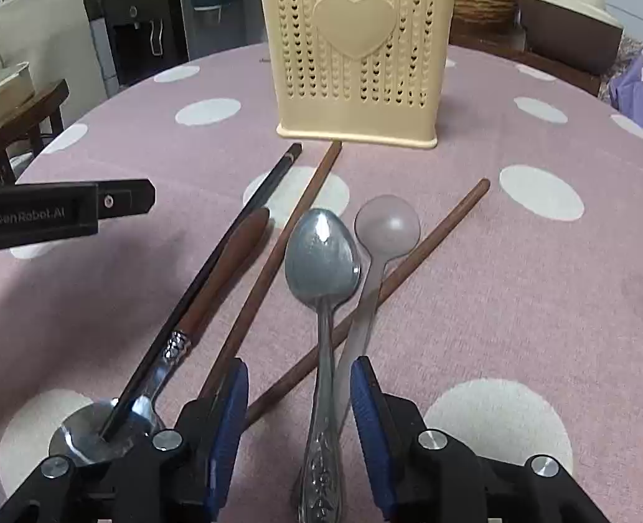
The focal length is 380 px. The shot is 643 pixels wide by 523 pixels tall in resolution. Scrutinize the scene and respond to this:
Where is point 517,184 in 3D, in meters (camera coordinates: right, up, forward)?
(0.147, 0.058, 0.256)

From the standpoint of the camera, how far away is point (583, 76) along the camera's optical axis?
577 millimetres

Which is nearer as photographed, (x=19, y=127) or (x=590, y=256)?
(x=590, y=256)

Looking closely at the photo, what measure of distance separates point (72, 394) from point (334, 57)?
0.267m

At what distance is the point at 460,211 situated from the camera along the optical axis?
8.95 inches

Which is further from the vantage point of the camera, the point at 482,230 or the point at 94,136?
the point at 94,136

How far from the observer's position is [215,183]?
26.0cm

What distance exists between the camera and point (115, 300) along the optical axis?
0.605 feet

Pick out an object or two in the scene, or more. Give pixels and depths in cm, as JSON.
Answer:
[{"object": "black chopstick", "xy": [206, 267], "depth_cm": 19.1}, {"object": "pale spoon", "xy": [383, 243], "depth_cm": 19.9}, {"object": "wood-handled spoon", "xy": [200, 324], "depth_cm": 17.4}, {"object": "cream perforated utensil holder", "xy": [358, 50], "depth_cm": 24.2}, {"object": "steel spoon", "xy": [324, 318], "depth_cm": 17.1}]

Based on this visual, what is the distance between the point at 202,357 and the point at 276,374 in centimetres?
3.5

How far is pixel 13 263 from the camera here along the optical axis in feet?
0.681

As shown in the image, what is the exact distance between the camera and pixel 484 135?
31.3cm

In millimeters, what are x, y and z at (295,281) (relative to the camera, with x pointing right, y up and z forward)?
(-12, -10, 181)

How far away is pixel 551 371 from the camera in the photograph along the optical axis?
149mm

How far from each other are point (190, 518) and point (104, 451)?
0.083 metres

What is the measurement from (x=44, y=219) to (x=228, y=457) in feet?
0.323

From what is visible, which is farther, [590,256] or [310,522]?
[590,256]

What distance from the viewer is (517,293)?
7.20 inches
